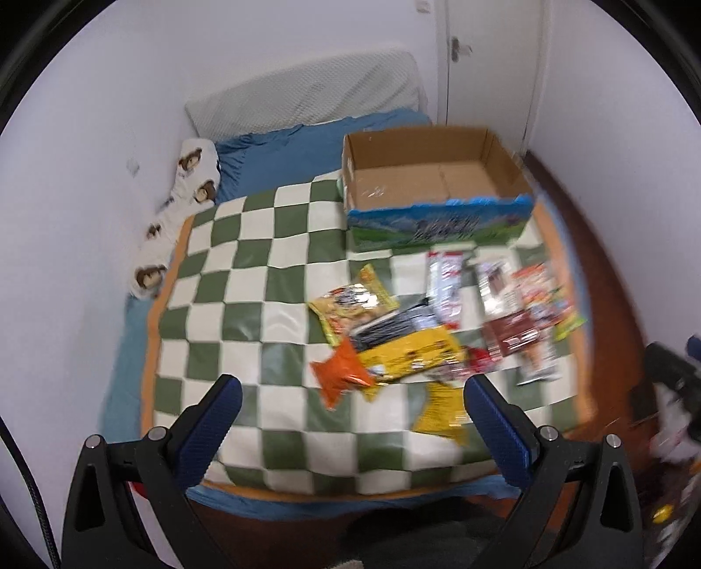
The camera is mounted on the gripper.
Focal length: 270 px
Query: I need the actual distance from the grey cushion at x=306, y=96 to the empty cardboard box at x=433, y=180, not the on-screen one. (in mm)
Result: Close to 1328 mm.
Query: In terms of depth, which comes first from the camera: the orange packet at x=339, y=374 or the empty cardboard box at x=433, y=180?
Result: The orange packet, by the look of it.
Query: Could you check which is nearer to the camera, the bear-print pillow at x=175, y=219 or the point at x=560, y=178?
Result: That's the bear-print pillow at x=175, y=219.
